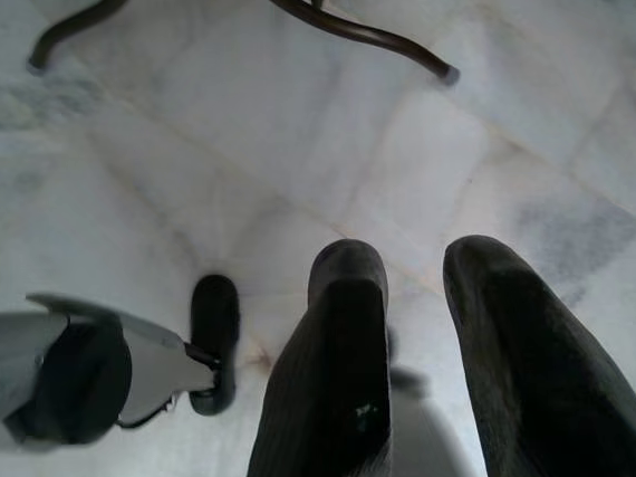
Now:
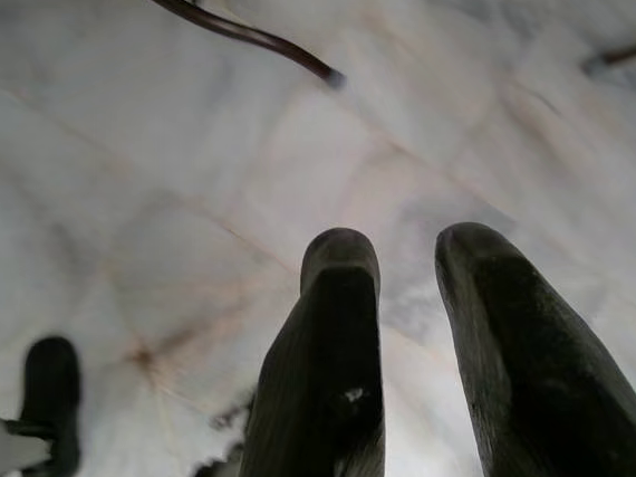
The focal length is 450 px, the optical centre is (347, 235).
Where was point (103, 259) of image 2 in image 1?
[222, 265]
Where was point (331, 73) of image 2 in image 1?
[448, 68]
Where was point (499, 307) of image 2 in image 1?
on the gripper
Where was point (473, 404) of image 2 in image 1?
on the gripper
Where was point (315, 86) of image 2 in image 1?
[427, 83]
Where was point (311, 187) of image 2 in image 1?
[426, 190]
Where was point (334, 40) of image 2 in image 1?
[445, 31]
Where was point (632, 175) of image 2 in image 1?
out of view
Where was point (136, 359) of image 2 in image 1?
[258, 362]
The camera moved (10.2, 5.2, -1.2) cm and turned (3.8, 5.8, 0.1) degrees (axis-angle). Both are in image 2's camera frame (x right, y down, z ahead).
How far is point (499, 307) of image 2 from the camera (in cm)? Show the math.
In image 1: it moves with the camera, so can't triangulate
Depth ≈ 6.4 cm
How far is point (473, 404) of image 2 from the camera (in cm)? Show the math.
In image 1: it moves with the camera, so can't triangulate
Depth ≈ 7.8 cm
